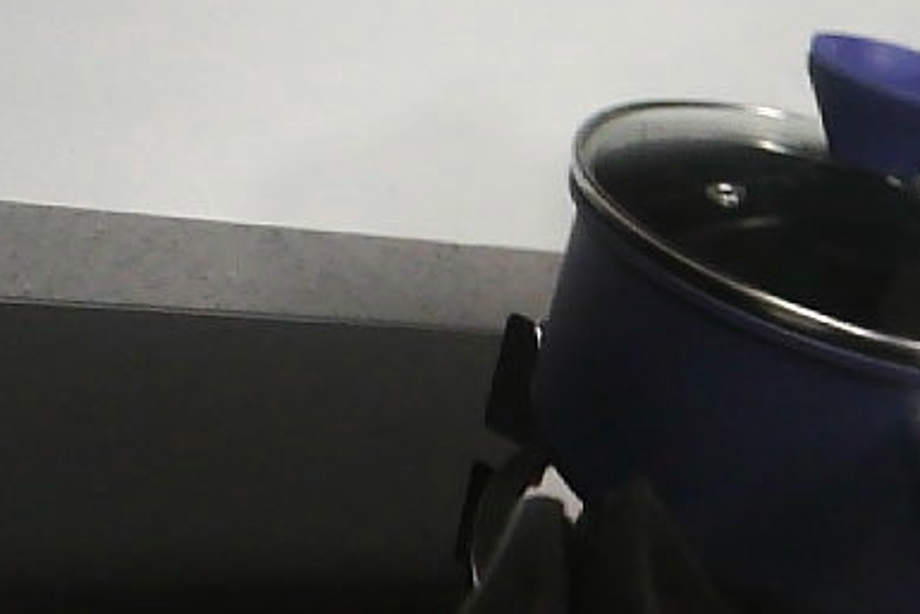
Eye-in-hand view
**Question:** Forward gap along the approach axis between gripper tips and the lid knob?
a: 9.9 centimeters
b: 13.8 centimeters
c: 7.1 centimeters
d: 19.4 centimeters
**Answer:** d

**Question:** Tell me whether the lid knob sits left of the fingers.
a: No
b: Yes
**Answer:** a

